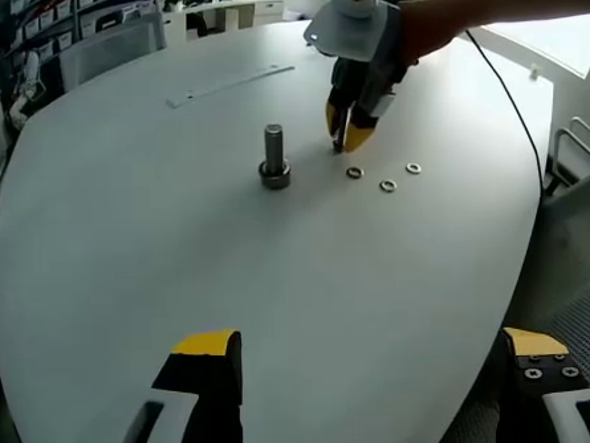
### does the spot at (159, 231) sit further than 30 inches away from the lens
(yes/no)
no

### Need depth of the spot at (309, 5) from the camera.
approx. 3.14 metres

